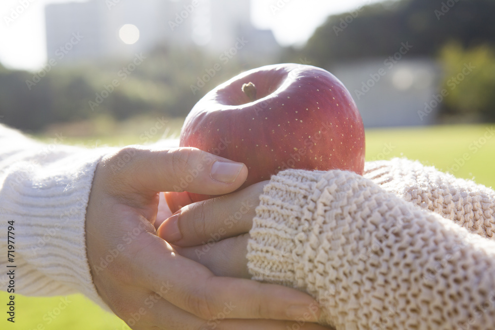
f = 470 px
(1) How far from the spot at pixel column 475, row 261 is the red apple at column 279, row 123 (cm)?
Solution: Around 10.3 cm.
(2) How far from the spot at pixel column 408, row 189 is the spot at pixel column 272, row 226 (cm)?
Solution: Around 6.9 cm.
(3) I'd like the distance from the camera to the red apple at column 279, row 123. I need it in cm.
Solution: Around 22.5 cm.
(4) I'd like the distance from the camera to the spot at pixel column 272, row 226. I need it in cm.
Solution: It's roughly 19.7 cm from the lens.
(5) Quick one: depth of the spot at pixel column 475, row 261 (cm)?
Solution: About 16.5 cm.
